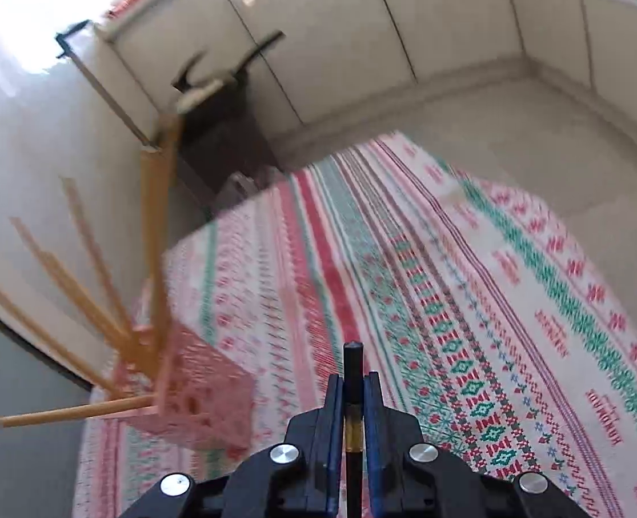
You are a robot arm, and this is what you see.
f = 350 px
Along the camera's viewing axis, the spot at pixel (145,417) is 19.6 centimetres out.
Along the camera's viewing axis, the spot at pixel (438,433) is 19.4 centimetres out.
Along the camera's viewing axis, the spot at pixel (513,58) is 92.6 centimetres out.
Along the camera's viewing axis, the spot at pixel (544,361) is 19.0 centimetres out.
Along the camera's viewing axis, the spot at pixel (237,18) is 86.8 centimetres out.
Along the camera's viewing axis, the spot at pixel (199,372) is 23.6 centimetres out.
